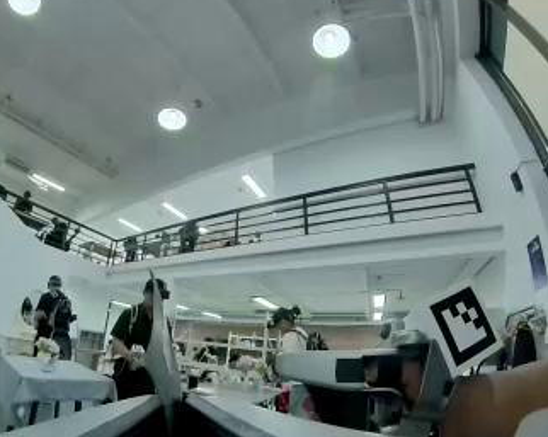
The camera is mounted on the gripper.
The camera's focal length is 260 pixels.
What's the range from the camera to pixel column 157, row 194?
769.9 cm.
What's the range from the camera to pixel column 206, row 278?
533.3 cm.
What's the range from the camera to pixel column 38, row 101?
464.7 cm.
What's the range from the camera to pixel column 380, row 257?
430.3 cm.
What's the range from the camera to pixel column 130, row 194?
760.1 cm.
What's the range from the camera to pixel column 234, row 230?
588.7 cm.
